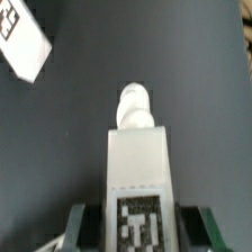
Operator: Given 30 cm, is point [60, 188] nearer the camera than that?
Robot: yes
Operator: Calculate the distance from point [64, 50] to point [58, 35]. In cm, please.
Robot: Approximately 1.1 cm.
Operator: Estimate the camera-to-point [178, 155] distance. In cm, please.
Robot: It's roughly 20.7 cm from the lens.
